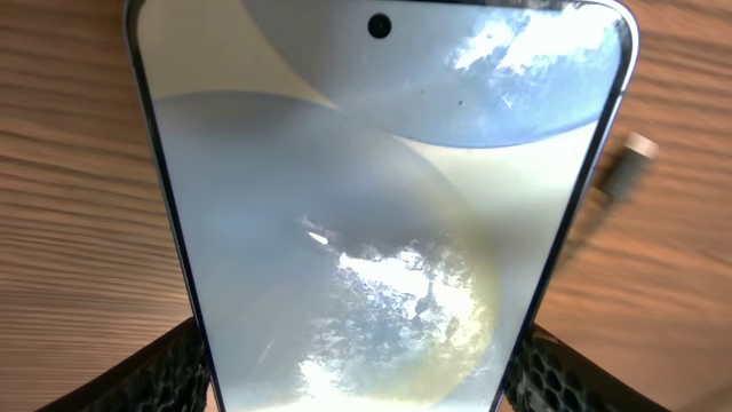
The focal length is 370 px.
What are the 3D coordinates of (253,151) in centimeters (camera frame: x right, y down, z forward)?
(-1.9, -0.9, 6.3)

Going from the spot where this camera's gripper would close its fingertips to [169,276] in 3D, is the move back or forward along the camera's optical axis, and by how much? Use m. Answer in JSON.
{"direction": "forward", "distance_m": 0.059}

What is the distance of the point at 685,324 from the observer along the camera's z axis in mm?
249

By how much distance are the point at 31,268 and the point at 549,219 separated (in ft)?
0.590

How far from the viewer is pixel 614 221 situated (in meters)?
0.181

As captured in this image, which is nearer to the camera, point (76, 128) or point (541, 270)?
point (541, 270)

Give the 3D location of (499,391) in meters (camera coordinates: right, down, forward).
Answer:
(0.033, 0.046, 0.092)

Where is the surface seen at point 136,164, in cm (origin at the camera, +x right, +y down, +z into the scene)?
(-7.9, -1.4, 12.6)

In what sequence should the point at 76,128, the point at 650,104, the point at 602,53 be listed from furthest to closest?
the point at 650,104
the point at 76,128
the point at 602,53

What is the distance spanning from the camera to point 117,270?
0.487 ft

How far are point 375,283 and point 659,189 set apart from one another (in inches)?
6.65

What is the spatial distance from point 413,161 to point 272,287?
0.127ft

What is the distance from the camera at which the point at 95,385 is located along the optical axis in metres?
0.061

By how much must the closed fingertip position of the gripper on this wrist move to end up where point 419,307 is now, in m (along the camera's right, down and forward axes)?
(0.012, -0.012, -0.015)

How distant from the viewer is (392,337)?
0.083 metres

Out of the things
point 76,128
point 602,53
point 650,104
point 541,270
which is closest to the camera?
point 602,53

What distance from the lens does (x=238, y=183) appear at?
66mm

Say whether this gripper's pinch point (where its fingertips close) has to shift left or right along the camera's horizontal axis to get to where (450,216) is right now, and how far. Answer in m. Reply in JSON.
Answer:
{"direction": "right", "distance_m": 0.016}

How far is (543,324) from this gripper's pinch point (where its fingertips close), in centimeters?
16.8

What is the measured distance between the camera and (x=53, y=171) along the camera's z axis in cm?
12.2

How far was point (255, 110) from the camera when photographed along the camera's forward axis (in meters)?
0.060

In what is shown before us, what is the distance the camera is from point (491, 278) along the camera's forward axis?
0.251 ft

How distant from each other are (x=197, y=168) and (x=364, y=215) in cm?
3.1

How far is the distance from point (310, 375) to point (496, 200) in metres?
0.060

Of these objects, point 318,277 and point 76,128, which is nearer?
point 318,277

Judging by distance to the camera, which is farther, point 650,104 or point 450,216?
point 650,104
